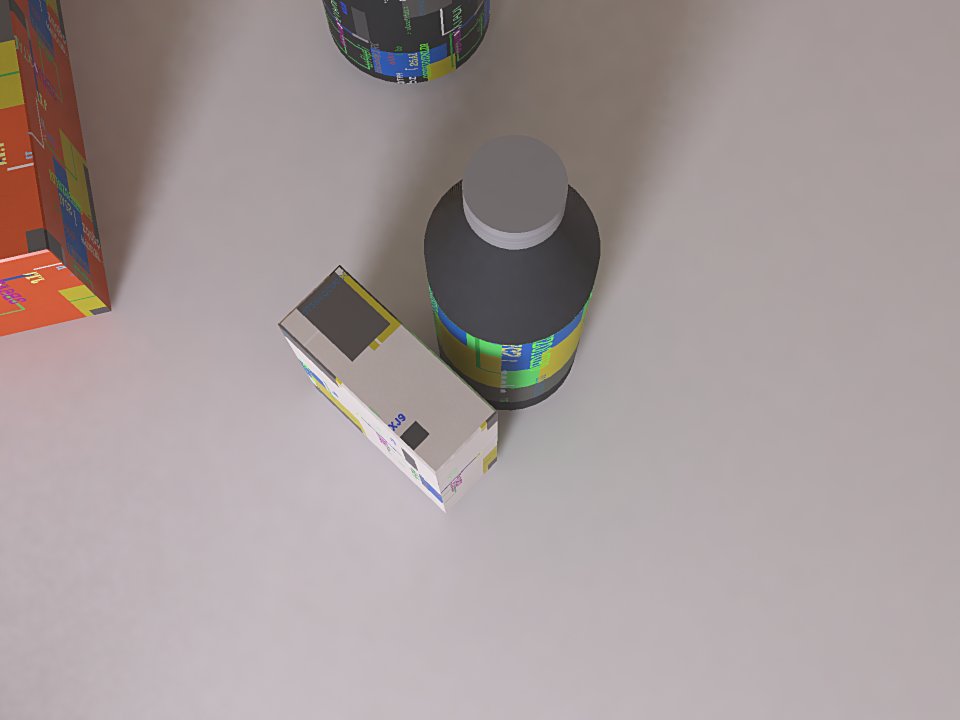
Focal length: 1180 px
Could you tell me how far apart the bottle at (511, 272) and the spot at pixel (343, 55) really are (centimetres)? Digits only.
21.7
What's the camera depth reading for the box at (393, 388) (centimetres)? Digits only.
39.2
How long would a straight line from the spot at pixel (936, 478) to the box at (393, 388) be (centimetres)? Digits only.
23.2
How distant is the spot at pixel (35, 264) from the spot at pixel (327, 465) (centimetres)? Digits only.
13.6
